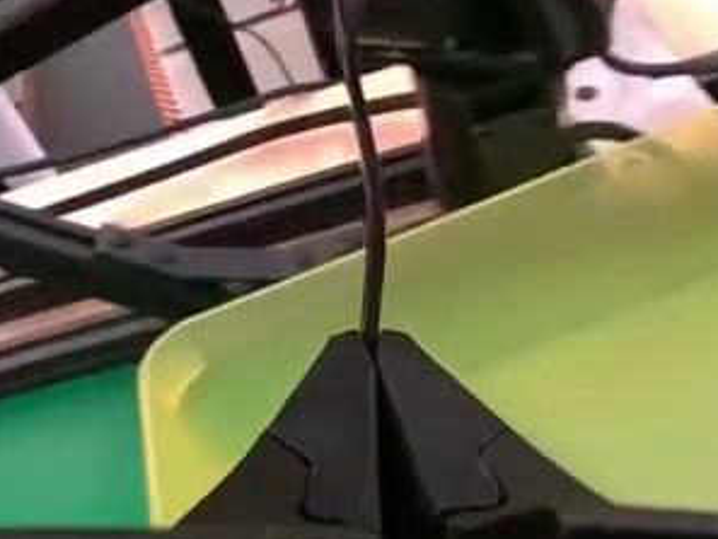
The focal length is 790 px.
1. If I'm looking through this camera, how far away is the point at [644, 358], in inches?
10.8 in
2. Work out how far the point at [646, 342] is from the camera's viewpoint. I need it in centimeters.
27.8 cm
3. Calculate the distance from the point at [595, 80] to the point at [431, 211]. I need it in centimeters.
9.2 cm
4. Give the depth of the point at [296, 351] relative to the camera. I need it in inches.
10.3 in
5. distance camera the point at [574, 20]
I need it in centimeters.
25.2 cm
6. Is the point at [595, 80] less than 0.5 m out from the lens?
Yes
